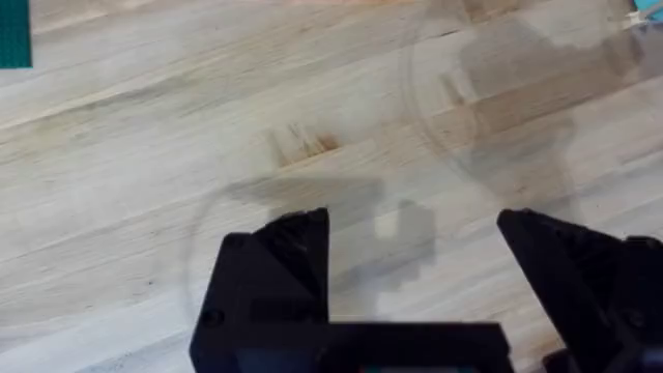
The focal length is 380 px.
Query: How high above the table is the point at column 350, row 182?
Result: roughly 0.0 inches
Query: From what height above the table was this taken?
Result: roughly 17.3 inches
